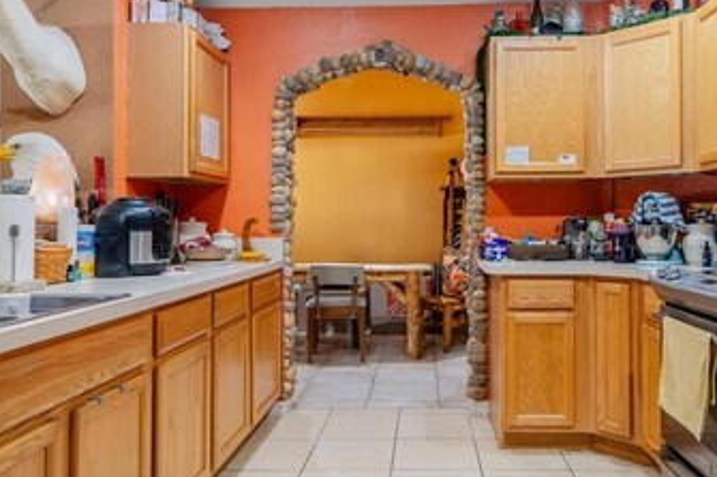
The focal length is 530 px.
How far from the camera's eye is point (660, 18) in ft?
8.76

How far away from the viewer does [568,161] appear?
10.0 ft

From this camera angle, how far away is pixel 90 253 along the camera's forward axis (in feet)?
8.14

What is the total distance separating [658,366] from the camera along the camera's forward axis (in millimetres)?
2282

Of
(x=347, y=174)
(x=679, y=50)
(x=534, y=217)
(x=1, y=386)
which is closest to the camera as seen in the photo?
(x=1, y=386)

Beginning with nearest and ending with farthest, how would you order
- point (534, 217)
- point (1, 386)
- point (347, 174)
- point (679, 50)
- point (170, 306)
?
1. point (1, 386)
2. point (170, 306)
3. point (679, 50)
4. point (534, 217)
5. point (347, 174)

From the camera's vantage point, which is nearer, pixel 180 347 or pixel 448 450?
pixel 180 347

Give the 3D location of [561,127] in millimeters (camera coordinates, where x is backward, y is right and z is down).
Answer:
(-3048, 1238, -679)

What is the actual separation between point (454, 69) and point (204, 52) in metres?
1.60

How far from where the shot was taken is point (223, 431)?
2.43 metres

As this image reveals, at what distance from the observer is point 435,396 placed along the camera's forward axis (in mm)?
3630

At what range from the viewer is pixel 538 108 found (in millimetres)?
3059

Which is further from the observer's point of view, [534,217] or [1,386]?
[534,217]

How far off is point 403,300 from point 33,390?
3.82 meters

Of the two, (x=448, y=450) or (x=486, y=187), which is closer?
(x=448, y=450)

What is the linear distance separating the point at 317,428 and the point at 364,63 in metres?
2.30

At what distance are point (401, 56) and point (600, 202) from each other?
164 cm

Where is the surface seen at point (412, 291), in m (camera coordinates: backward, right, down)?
(-4.74, 0.51, 0.45)

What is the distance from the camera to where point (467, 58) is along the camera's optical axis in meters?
3.48

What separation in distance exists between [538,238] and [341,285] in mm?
1847

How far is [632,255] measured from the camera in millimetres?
2792

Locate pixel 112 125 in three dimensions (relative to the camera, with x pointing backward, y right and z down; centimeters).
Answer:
(-291, -128, -62)

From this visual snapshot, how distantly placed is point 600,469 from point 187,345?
1947mm
